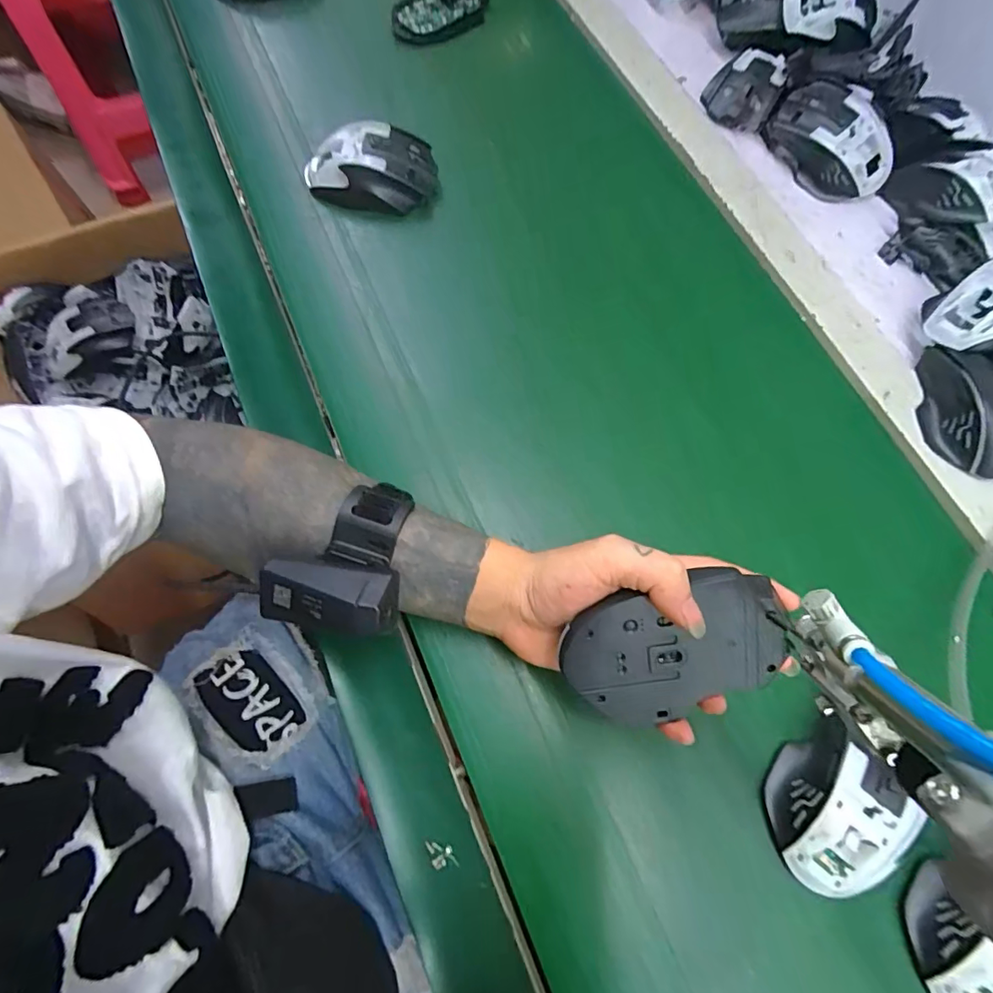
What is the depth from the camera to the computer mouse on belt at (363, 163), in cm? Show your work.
Opposite edges: (303, 169), (438, 170)
Real size parallel to the image plane ≈ 12.2 cm
Size in pixels = sqrt((438 - 303)^2 + (170 - 169)^2) = 135 px
Focal length ≈ 500 px
Depth = focal length * real size / size in pixels = 500 * 12.2 / 135 = 45.2 cm
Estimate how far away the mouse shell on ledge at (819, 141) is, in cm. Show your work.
Opposite edges: (763, 141), (891, 141)
Real size parallel to the image plane ≈ 11.9 cm
Size in pixels = 891 - 763 = 128 px
Depth = focal length * real size / size in pixels = 500 * 11.9 / 128 = 46.5 cm
